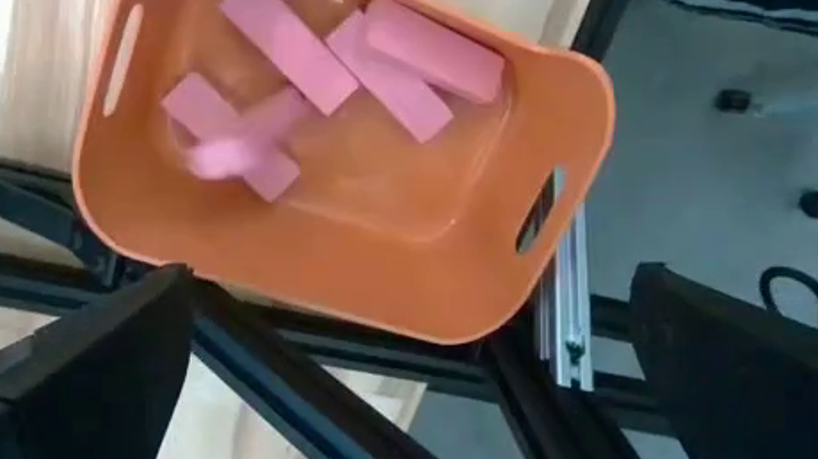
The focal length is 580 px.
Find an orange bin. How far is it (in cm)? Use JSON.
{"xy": [553, 111], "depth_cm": 27.7}
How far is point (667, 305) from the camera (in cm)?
9.2
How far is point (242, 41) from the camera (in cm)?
28.7
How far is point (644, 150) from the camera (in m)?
1.18
